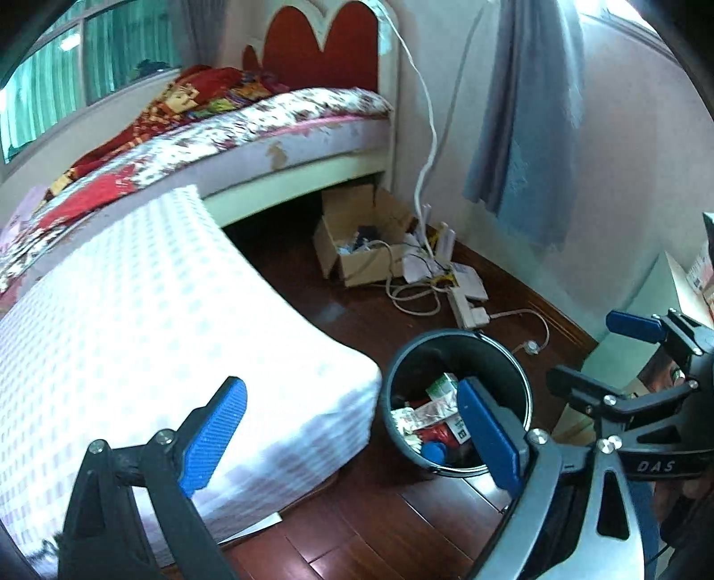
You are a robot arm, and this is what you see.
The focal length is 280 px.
[request] Are the camera and the bed @ <268, 134> separated by more than 1000mm? Yes or no?
[reply] No
[request] Camera distance of the power strip @ <467, 308> in mm?
[reply] 702
[request] Looking at this photo, what's the depth of the black round trash bin @ <504, 357> in mm?
[reply] 389
[request] How far back from the lens is the grey curtain @ <531, 134> in mm?
[reply] 377
[request] Next: depth of the open cardboard box @ <357, 254> minus depth of the white checked cloth @ <156, 335>. Use mm.
[reply] 597
[request] does the camera sit more than 1000mm from pixel <534, 327>
Yes or no?
[reply] No
[request] Please tell me the depth of pixel <277, 524> as seen from the camera. Use mm.
[reply] 400
[request] Which of pixel <537, 343> or pixel <342, 180> is the shorter distance from the camera?
[reply] pixel <537, 343>
